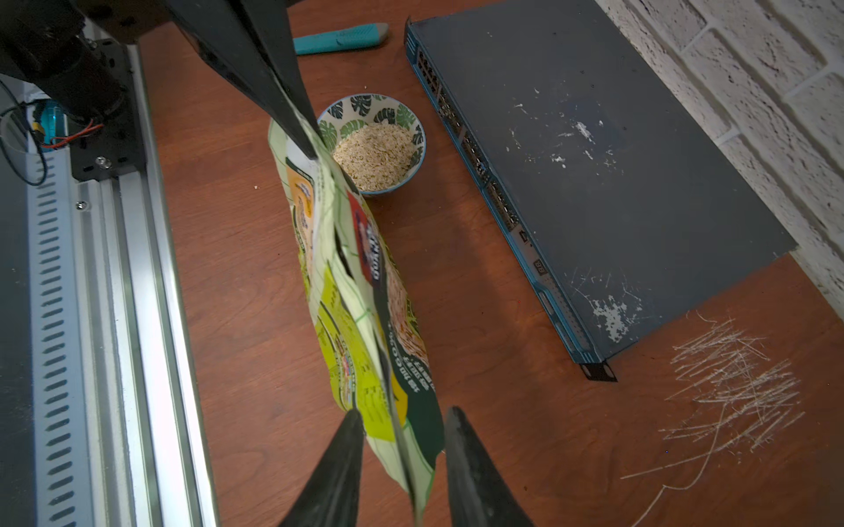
Measured sideways from the fingers, the position of the leaf-patterned white bowl at 358,110 is 6.0cm to the left.
In this camera frame, the fingers aim at the leaf-patterned white bowl at 358,110 once they move up.
